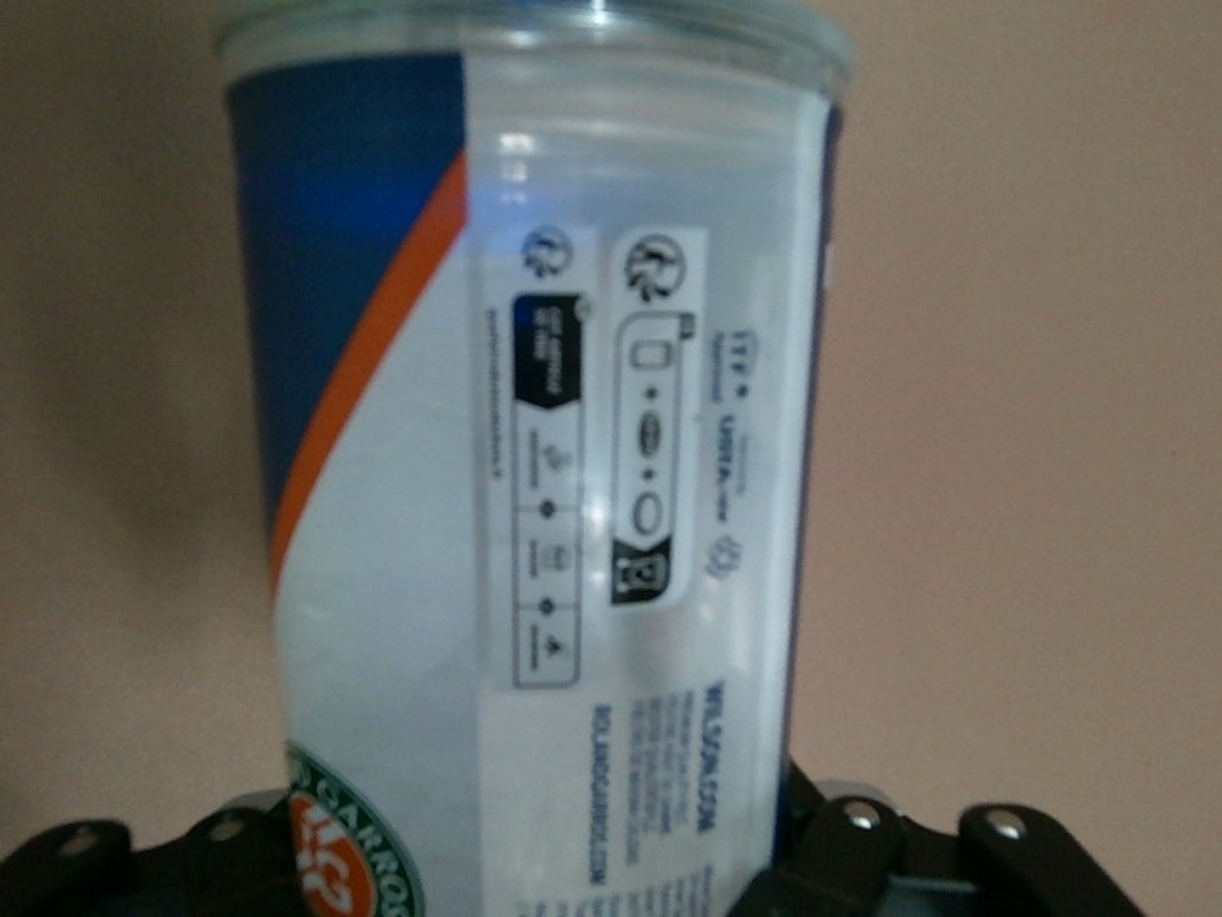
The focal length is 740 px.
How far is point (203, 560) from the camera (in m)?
0.172
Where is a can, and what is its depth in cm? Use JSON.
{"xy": [537, 220], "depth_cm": 7.0}
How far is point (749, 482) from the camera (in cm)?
8.4
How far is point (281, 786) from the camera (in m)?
0.180
